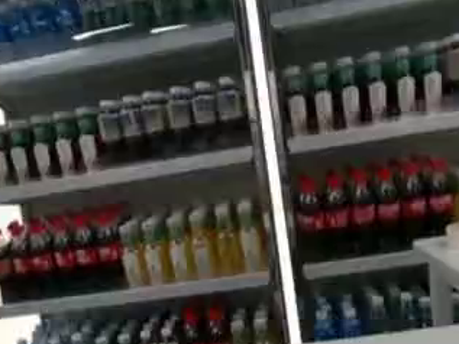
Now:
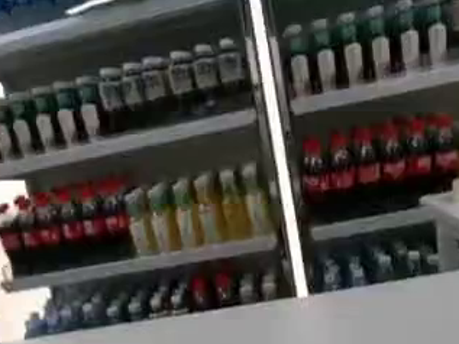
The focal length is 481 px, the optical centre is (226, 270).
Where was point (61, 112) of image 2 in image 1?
[59, 141]
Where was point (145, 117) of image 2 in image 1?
[143, 150]
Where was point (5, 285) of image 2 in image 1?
out of view
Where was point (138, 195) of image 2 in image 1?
[132, 226]
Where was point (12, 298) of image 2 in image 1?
[0, 324]
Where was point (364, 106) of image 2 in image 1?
[360, 147]
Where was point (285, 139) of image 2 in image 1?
[281, 177]
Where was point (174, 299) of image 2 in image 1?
[164, 332]
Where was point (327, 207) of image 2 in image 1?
[321, 245]
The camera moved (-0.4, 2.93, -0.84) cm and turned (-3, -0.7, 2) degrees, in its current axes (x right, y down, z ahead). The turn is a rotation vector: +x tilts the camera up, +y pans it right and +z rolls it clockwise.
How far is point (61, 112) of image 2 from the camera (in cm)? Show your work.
Match in image 1: (59, 141)
Lens distortion: small
Corrected for the turn = (59, 141) rotated by (3, 0.7, -2) degrees = (58, 120)
Parallax in y = 120 - 112 = 8 px, too small to triangulate
Depth: about 141.6 cm
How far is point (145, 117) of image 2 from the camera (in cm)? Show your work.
Match in image 1: (143, 150)
Lens distortion: small
Corrected for the turn = (143, 150) rotated by (3, 0.7, -2) degrees = (143, 126)
Parallax in y = 126 - 117 = 9 px, too small to triangulate
Depth: about 142.0 cm
